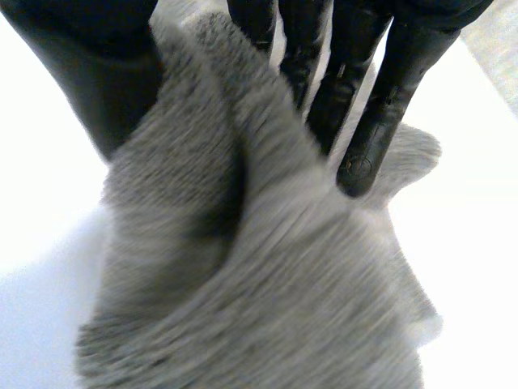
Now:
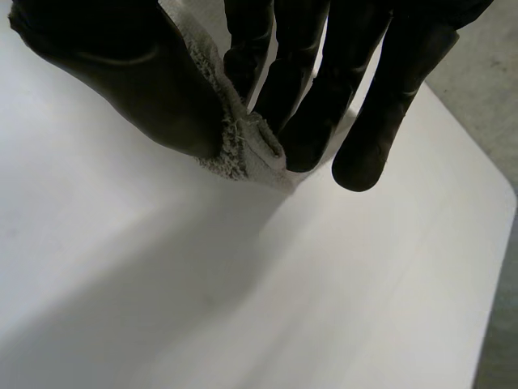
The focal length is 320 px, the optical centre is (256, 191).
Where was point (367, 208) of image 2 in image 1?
out of view
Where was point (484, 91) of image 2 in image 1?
out of view
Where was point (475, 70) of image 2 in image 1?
out of view
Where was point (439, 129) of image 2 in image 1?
out of view
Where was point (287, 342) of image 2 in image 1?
out of view
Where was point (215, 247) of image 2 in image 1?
out of view
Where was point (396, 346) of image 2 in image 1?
out of view
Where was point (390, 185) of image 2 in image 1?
out of view
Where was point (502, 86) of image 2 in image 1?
out of view
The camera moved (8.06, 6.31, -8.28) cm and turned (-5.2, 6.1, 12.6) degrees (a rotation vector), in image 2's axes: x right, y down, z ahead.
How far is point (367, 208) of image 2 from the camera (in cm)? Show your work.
Match in image 1: out of view, so can't triangulate
Depth ≈ 36.6 cm
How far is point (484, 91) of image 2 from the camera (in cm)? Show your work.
Match in image 1: out of view, so can't triangulate
Depth ≈ 60.3 cm
